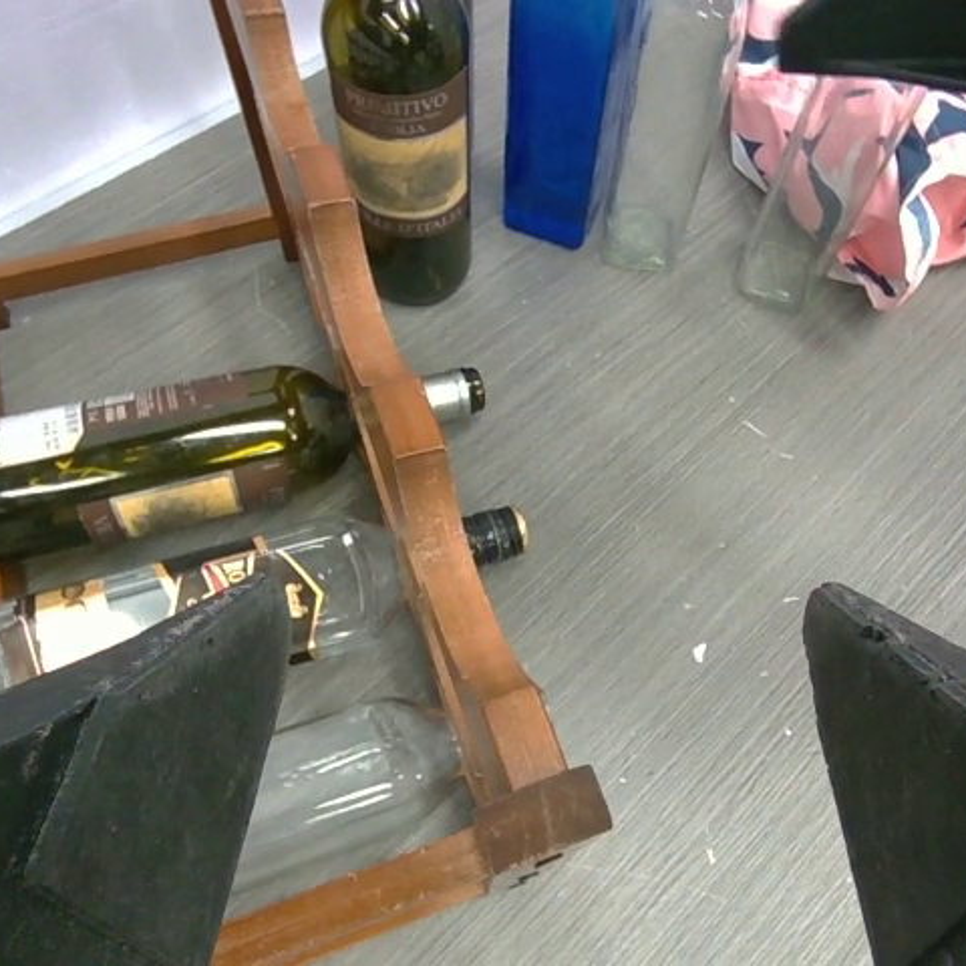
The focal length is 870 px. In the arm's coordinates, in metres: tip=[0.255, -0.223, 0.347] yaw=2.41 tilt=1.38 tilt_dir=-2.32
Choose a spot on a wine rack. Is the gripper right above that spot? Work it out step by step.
Wine rack: pixel (542, 814)
Where the gripper would land: (526, 701)
Error right in the picture ≈ 0.004 m
Error up in the picture ≈ -0.026 m
Picture right, in the arm's axes = (cos(yaw), sin(yaw)) = (cos(2.41), sin(2.41)) = (-0.744, 0.668)
Picture up, in the arm's axes = (-sin(yaw), cos(yaw)) = (-0.668, -0.744)
Move = error right × picture right + error up × picture up = 0.004 × (-0.744, 0.668) + (-0.026) × (-0.668, -0.744) = (0.014, 0.022) m
Goal = tip + move = (0.255, -0.223) + (0.014, 0.022) = (0.269, -0.201) m
Length of the move = √(0.014² + 0.022²) = 0.026 m
Lined up (within 0.02 m)? 0.026 ≥ 0.02, so no
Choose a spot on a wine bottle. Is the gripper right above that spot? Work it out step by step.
Wine bottle: pixel (103, 471)
Where the gripper would land: (526, 701)
Error right in the picture ≈ -0.203 m
Error up in the picture ≈ 0.155 m
Picture right, in the arm's axes = (cos(yaw), sin(yaw)) = (cos(2.41), sin(2.41)) = (-0.744, 0.668)
Picture up, in the arm's axes = (-sin(yaw), cos(yaw)) = (-0.668, -0.744)
Move = error right × picture right + error up × picture up = -0.203 × (-0.744, 0.668) + 0.155 × (-0.668, -0.744) = (0.047, -0.251) m
Goal = tip + move = (0.255, -0.223) + (0.047, -0.251) = (0.302, -0.474) m
Length of the move = √(0.047² + (-0.251)²) = 0.255 m
Lined up (within 0.02 m)? 0.255 ≥ 0.02, so no
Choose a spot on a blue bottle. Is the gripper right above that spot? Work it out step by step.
Blue bottle: pixel (596, 75)
Where the gripper would land: (526, 701)
Error right in the picture ≈ 0.037 m
Error up in the picture ≈ 0.381 m
Picture right, in the arm's axes = (cos(yaw), sin(yaw)) = (cos(2.41), sin(2.41)) = (-0.744, 0.668)
Picture up, in the arm's axes = (-sin(yaw), cos(yaw)) = (-0.668, -0.744)
Move = error right × picture right + error up × picture up = 0.037 × (-0.744, 0.668) + 0.381 × (-0.668, -0.744) = (-0.282, -0.259) m
Goal = tip + move = (0.255, -0.223) + (-0.282, -0.259) = (-0.027, -0.482) m
Length of the move = √((-0.282)² + (-0.259)²) = 0.383 m
Lined up (within 0.02 m)? 0.383 ≥ 0.02, so no
